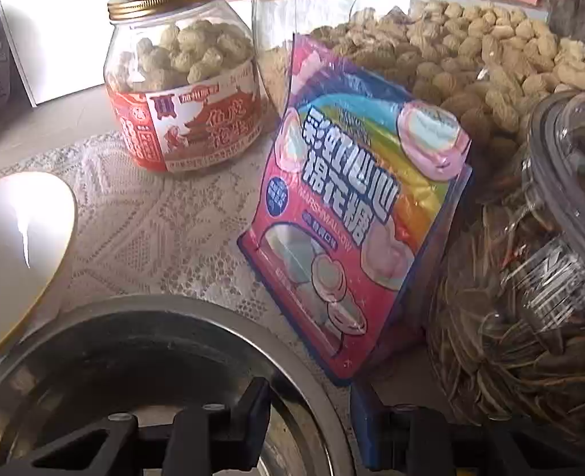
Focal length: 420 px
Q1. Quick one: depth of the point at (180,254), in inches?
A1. That's 10.7 inches.

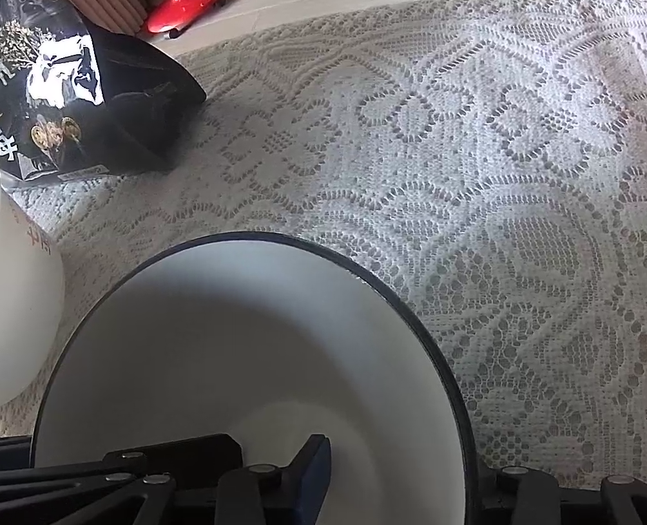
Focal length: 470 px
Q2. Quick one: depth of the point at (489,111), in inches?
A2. That's 8.7 inches.

